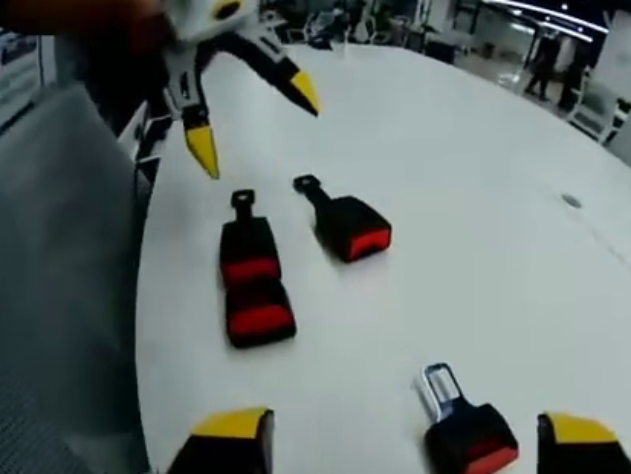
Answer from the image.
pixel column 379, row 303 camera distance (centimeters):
26
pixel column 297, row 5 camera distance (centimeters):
417
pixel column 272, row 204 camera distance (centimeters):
37
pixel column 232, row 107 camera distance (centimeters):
66
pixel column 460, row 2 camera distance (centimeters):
408
